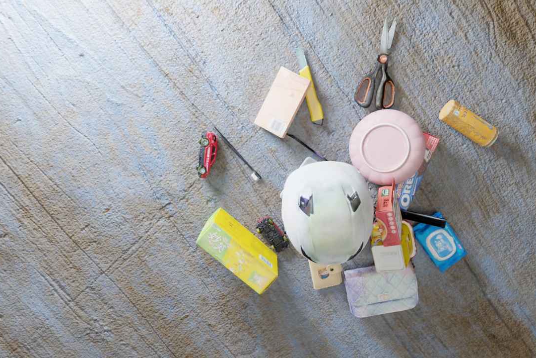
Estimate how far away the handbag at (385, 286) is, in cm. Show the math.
Opposite edges: (346, 295), (417, 283)
Real size across the view ≈ 19.4 cm
Size in the image = √((417 - 346)² + (295 - 283)²) = 72 px
Focal length ≈ 460 px
Depth = focal length × real size / size in the image = 460 × 19.4 / 72 = 123.9 cm
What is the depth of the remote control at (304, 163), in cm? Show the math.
Opposite edges: (314, 158), (279, 195)
Real size across the view ≈ 13.3 cm
Size in the image = √((314 - 279)² + (195 - 158)²) = 51 px
Depth = focal length × real size / size in the image = 460 × 13.3 / 51 = 120.0 cm
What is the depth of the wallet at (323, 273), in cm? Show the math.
Opposite edges: (310, 275), (341, 275)
Real size across the view ≈ 8.4 cm
Size in the image = 341 - 310 = 31 px
Depth = focal length × real size / size in the image = 460 × 8.4 / 31 = 124.6 cm
